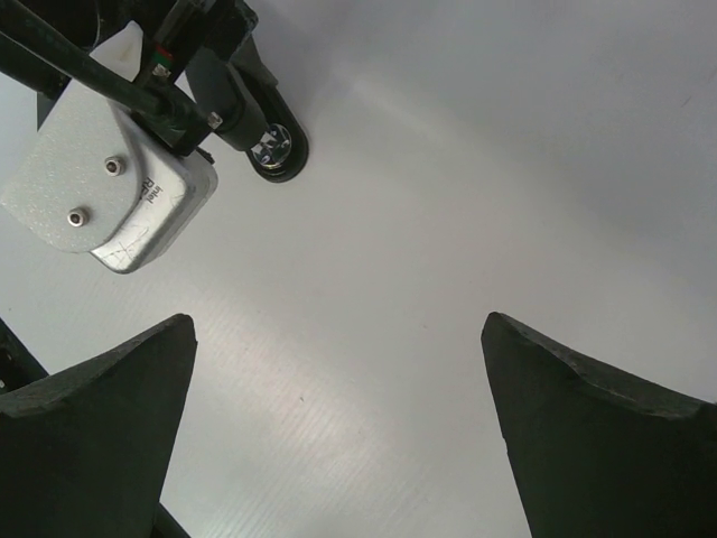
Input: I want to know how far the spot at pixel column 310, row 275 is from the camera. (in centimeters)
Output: It's 31.7 cm away.
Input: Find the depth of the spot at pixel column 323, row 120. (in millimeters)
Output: The camera is 318 mm from the spot at pixel column 323, row 120.
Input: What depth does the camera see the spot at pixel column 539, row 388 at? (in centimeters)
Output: 11.0 cm or so.
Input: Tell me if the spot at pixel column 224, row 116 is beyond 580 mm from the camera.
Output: No
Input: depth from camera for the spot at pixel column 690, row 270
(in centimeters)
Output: Estimated at 25.2 cm.
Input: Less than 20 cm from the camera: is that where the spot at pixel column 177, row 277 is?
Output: No
